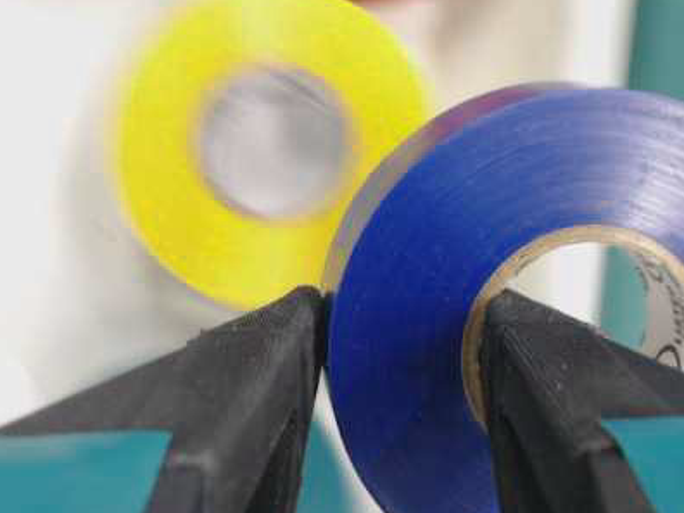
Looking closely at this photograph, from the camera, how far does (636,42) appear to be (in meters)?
0.270

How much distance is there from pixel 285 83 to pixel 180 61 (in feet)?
0.081

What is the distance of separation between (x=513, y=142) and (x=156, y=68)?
139 millimetres

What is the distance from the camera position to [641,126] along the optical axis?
5.11 inches

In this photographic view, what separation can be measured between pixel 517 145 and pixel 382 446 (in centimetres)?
4.1

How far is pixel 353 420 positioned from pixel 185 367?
2.5cm

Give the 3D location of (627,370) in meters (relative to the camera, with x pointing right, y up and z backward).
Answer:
(0.027, -0.011, -0.101)

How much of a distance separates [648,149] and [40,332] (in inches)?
6.76

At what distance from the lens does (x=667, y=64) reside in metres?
0.269

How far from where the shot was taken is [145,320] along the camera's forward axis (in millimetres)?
260

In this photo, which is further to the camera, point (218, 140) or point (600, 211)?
point (218, 140)

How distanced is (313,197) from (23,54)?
83 millimetres

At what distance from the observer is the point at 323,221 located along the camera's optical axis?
0.802 ft

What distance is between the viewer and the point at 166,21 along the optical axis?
9.94 inches

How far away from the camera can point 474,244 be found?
0.133 m

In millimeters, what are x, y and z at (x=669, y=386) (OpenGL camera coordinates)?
(29, -11, -97)

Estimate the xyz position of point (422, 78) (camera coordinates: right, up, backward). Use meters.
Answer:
(0.018, 0.040, -0.250)

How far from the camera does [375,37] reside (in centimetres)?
25.1

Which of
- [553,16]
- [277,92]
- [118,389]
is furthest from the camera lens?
[277,92]

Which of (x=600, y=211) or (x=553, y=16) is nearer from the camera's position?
(x=600, y=211)

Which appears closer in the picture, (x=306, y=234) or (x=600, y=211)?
(x=600, y=211)

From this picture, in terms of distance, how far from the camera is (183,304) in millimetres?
261

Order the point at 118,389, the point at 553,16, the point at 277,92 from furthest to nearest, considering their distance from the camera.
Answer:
the point at 277,92, the point at 553,16, the point at 118,389
